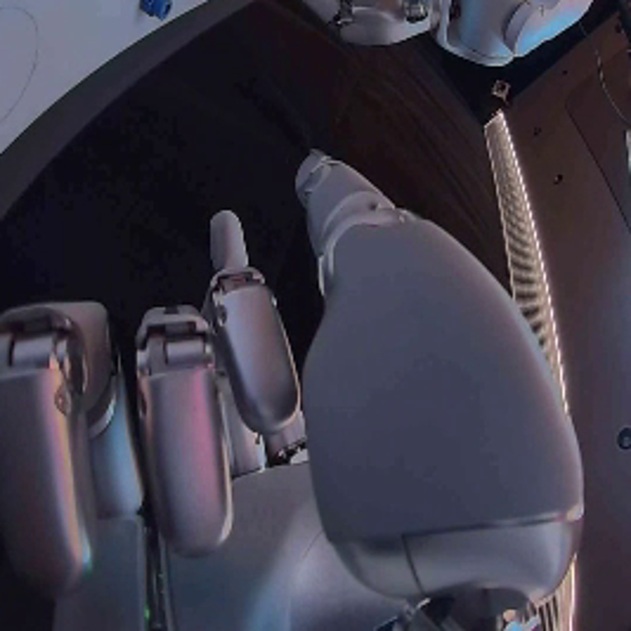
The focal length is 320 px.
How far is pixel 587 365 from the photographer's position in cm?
112.7

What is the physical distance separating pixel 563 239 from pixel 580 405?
2.568 ft

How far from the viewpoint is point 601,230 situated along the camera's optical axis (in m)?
1.246

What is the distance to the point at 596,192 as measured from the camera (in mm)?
1326

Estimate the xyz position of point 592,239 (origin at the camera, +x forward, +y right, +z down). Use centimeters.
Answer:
(128.6, 146.5, -28.4)

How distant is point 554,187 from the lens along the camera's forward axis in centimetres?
161.7

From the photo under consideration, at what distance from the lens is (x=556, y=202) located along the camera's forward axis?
5.148ft

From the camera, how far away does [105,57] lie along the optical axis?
0.191 m

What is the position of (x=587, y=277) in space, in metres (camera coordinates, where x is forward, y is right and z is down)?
(1.255, 1.370, -0.119)

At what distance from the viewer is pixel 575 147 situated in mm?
1547

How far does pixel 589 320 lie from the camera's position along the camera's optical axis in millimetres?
1180

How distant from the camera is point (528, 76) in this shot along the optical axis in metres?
2.111

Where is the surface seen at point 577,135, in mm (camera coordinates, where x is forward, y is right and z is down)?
(1553, 1766, -920)
